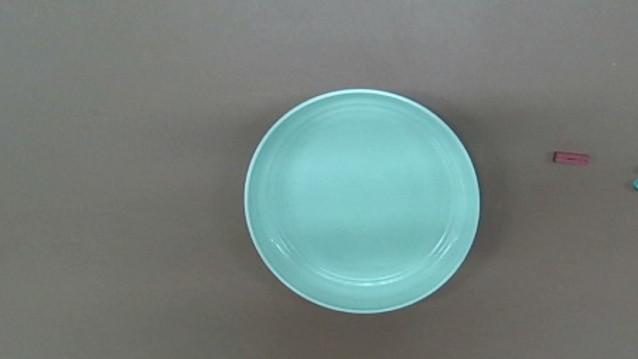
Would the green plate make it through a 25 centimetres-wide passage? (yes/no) Yes.
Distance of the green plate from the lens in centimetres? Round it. 48 centimetres.
